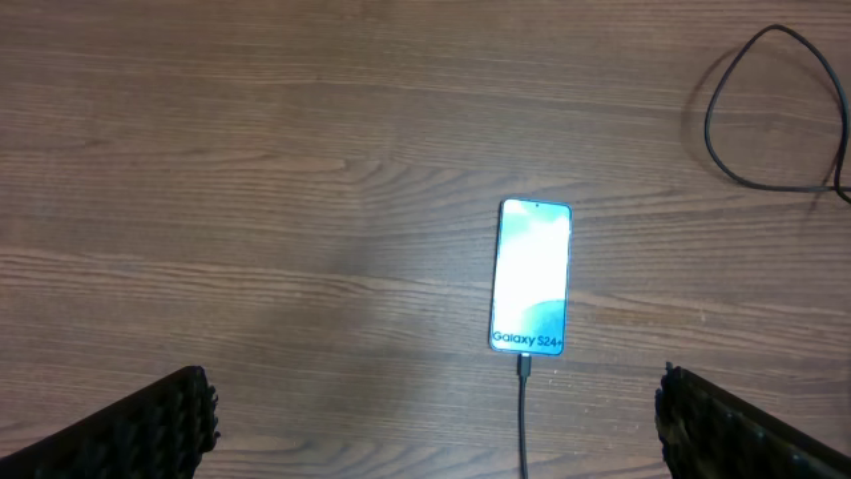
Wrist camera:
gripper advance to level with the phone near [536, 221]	34.5 cm.
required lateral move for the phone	Right.
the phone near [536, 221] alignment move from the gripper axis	Right: 11.5 cm, then down: 11.0 cm.
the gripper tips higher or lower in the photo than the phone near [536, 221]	Lower.
